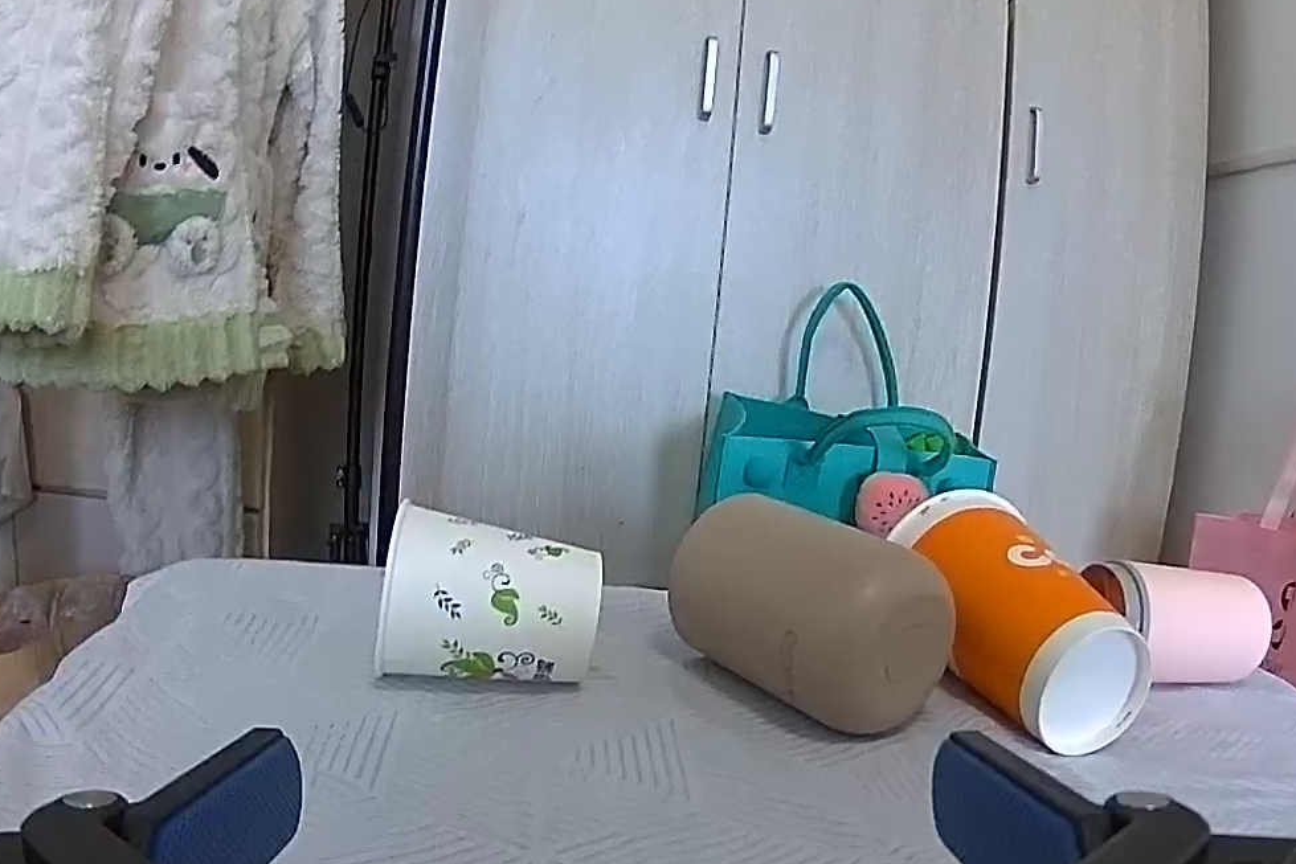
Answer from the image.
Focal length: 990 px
Operator: If this photo were mirrored left-to-right, would the white leaf-print paper cup at <479, 602> then appear to the right of the orange cup at <1046, 650>?
Robot: yes
Operator: Looking from the camera, on which side of the orange cup at <1046, 650> would you fail to find the white leaf-print paper cup at <479, 602>, left or right?
Robot: right
